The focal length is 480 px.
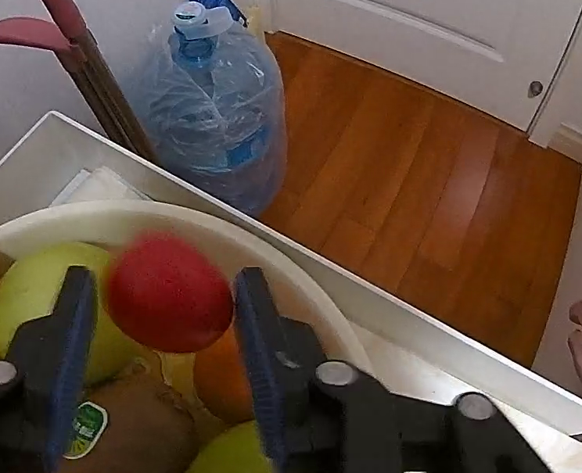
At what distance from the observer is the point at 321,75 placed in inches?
47.57

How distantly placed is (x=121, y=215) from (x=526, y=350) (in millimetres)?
971

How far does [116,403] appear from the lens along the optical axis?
13.5cm

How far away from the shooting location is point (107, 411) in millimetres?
132

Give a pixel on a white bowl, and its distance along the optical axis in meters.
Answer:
(98, 213), 0.171 meters

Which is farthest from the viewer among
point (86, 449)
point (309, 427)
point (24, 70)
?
point (24, 70)

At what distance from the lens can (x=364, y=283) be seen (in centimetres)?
15.9

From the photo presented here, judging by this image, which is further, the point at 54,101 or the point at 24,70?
the point at 54,101

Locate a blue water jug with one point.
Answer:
(211, 105)

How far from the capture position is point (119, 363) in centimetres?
14.9

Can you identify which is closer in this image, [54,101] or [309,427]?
[309,427]

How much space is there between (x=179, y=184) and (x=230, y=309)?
0.236 feet

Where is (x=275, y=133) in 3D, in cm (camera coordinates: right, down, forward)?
(-2.4, -17.6, 81.6)

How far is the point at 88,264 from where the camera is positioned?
14.6 centimetres

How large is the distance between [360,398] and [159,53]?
2.531ft

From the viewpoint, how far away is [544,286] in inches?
38.05

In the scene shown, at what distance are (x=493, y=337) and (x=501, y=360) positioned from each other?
2.865ft

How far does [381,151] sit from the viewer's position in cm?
110.9

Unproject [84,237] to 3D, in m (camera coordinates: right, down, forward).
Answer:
(-0.079, 0.002, 0.174)
